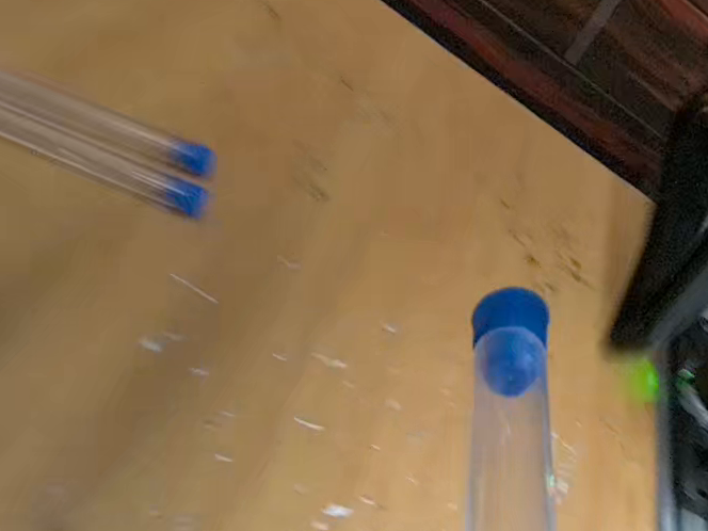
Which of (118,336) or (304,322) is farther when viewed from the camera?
(304,322)

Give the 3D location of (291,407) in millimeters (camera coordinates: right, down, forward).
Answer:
(-28, 69, 372)

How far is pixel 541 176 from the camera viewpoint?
2.083ft

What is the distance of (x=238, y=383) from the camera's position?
1.211 feet

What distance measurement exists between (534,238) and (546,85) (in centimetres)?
21.8

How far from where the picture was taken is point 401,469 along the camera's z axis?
0.375 m

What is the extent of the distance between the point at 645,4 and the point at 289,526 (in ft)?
1.822

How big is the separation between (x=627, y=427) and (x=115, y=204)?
13.58 inches

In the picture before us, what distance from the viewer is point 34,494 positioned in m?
0.300

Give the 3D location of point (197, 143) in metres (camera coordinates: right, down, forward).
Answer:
(-0.087, -0.065, 0.465)

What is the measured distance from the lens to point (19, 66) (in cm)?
44.5

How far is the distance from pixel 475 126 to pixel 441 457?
0.328 metres

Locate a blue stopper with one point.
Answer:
(511, 332)

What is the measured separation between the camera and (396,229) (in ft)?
1.635

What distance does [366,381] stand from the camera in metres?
0.404

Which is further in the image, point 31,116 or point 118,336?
point 31,116

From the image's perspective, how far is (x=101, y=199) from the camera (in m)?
0.409
